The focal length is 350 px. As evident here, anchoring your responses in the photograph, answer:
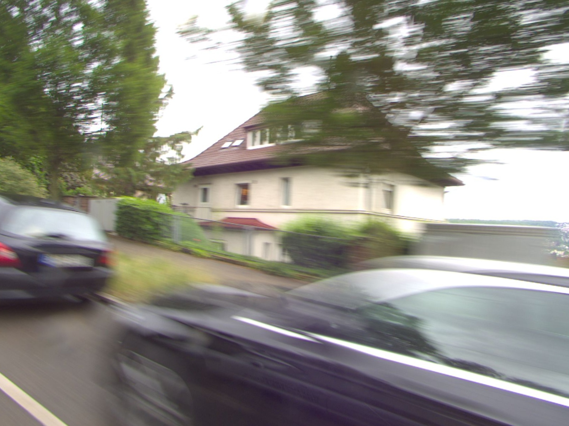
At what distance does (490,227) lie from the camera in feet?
20.0

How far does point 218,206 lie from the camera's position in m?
18.8

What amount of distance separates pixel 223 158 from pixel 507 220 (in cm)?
1510

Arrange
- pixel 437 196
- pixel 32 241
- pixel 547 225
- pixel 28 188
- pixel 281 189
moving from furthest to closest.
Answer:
pixel 437 196 > pixel 281 189 > pixel 28 188 > pixel 547 225 > pixel 32 241

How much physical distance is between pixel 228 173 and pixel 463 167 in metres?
14.5

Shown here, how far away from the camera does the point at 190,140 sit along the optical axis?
17.1m

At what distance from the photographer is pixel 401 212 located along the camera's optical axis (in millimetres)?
15794

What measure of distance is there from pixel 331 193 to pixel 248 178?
4.97 m

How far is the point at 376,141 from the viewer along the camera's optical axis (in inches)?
165

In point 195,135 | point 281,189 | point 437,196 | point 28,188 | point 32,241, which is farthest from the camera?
point 437,196

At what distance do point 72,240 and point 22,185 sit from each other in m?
8.42

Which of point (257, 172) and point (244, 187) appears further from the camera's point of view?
point (244, 187)

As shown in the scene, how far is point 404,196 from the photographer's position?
52.1 ft

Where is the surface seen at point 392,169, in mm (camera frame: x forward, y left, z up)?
(4347, -1305, 511)

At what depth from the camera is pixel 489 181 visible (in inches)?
170

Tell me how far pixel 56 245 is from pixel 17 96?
4.16 meters

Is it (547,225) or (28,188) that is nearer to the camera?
(547,225)

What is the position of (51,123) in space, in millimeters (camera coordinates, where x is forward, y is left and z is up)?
(7846, 5359, 1994)

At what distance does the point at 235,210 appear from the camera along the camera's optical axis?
17766mm

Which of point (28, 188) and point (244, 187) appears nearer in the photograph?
point (28, 188)

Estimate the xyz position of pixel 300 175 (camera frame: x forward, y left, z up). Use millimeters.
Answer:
(15112, -676, 1543)

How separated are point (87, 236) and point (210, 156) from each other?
16.4 m

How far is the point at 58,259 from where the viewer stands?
4148 mm
